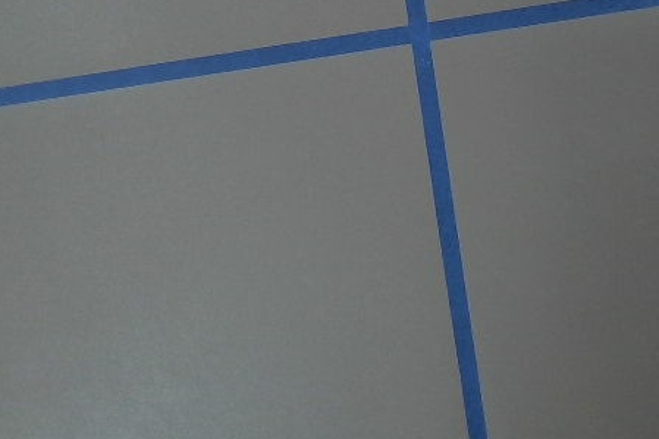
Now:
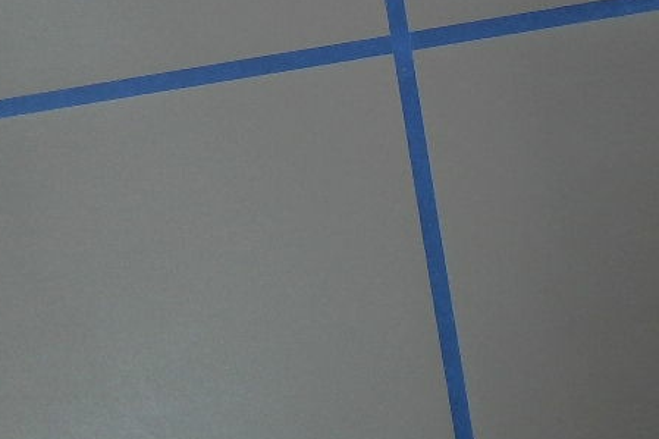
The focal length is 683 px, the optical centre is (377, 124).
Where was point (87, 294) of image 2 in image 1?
[103, 280]
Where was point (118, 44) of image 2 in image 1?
[136, 31]
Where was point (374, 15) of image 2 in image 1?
[393, 5]
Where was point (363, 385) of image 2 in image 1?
[376, 374]
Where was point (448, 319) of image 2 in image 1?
[462, 310]
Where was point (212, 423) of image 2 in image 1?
[225, 410]
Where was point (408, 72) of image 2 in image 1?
[426, 63]
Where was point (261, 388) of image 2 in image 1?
[275, 376]
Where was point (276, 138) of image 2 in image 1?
[293, 127]
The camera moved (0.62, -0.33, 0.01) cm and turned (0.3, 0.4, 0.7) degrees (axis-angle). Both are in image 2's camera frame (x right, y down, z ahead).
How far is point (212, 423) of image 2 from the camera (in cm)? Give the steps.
In image 1: (225, 410)
Lens distortion: small
Corrected for the turn = (225, 410) rotated by (-0.3, -0.4, -0.7) degrees = (223, 417)
Disparity in x = 223 - 212 = 11 px
Pixels from centre = 223 - 377 = -154 px
Depth = (focal length * move right - pixels from centre * move ahead) / disparity = (683 * 0.62 - (-154) * 0.01) / 11 = (423.46 - (-1.54)) / 11 = 425 / 11 = 38.6 cm
